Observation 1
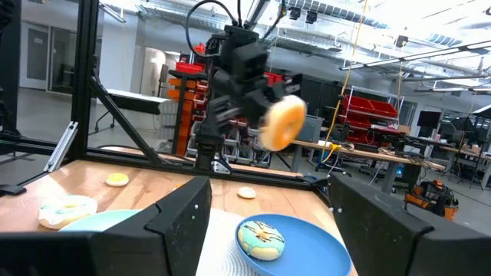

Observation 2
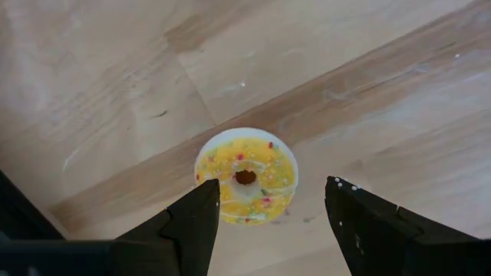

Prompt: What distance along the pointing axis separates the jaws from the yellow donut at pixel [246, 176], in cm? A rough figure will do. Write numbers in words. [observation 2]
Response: One centimetre.

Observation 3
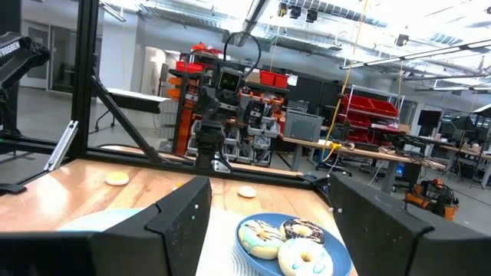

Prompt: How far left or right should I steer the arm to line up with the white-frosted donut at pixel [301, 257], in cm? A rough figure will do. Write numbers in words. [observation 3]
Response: Seven centimetres right.

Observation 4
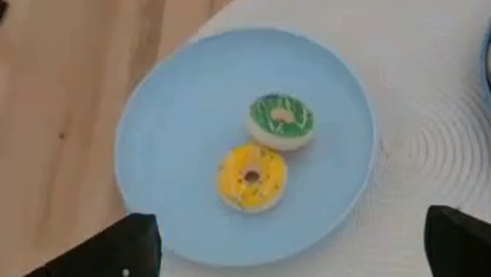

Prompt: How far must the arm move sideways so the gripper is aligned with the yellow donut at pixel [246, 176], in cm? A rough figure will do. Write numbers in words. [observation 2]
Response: One centimetre left.

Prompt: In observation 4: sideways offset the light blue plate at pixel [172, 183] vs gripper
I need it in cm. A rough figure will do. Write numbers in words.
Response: Seven centimetres left.

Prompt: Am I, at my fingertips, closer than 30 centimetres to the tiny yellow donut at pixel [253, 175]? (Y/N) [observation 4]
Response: Y.

